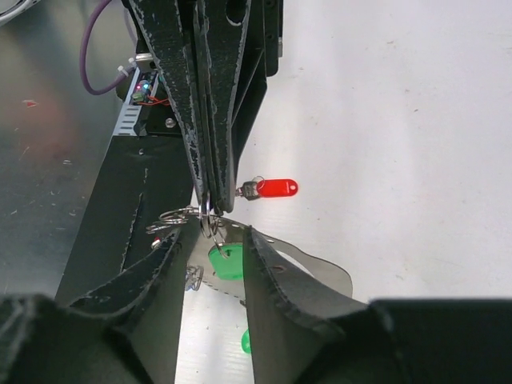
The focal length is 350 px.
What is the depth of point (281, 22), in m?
0.166
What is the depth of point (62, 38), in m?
0.593
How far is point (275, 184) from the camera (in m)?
0.404
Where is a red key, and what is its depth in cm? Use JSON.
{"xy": [279, 187], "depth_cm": 40.2}
